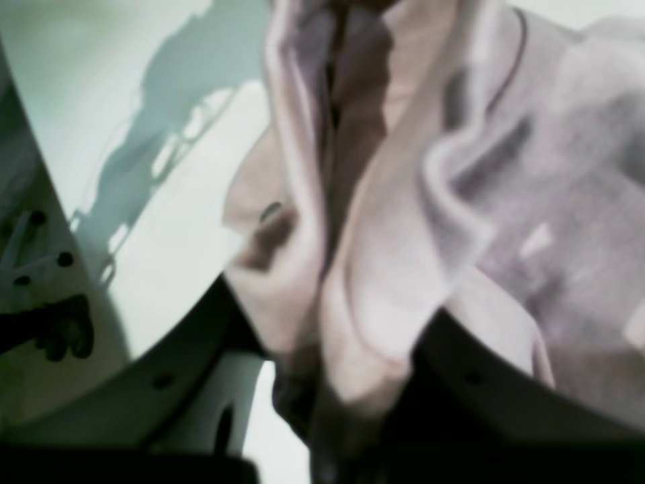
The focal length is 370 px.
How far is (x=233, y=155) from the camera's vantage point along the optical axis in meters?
0.232

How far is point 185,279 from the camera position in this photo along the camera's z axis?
0.778ft

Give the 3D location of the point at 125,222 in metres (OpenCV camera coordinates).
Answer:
(-0.146, -0.014, 0.269)

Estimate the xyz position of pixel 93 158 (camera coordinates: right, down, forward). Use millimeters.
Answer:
(-189, -69, 298)

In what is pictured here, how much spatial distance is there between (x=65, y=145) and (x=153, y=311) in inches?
7.53

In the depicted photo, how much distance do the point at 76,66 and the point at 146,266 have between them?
0.724ft

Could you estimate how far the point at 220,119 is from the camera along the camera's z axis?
24.2 centimetres

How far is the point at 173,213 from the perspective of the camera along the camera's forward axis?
9.81 inches

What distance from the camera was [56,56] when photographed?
348 mm

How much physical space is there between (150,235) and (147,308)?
0.166 feet

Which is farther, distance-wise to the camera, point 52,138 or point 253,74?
point 52,138

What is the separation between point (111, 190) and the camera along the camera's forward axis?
0.281 m

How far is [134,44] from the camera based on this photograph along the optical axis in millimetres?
295

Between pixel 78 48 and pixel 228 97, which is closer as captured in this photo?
pixel 228 97

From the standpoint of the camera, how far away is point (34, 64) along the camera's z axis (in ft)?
1.203

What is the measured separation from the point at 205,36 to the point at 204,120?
0.065m
